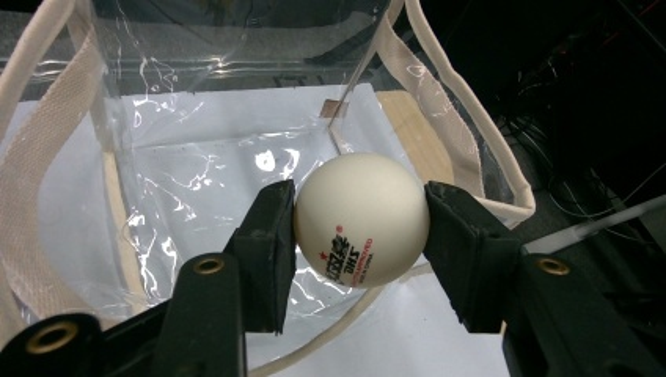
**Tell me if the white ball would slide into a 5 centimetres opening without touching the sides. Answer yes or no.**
Yes

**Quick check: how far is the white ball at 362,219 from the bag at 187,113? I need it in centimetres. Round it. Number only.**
35

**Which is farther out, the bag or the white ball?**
bag

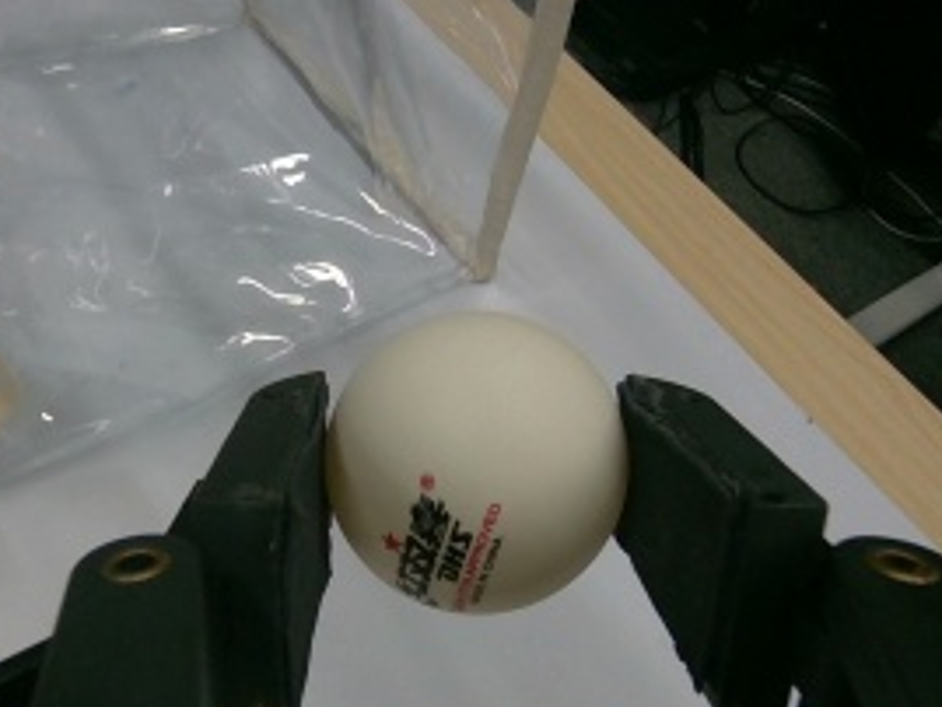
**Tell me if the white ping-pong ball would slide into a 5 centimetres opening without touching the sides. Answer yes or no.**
Yes

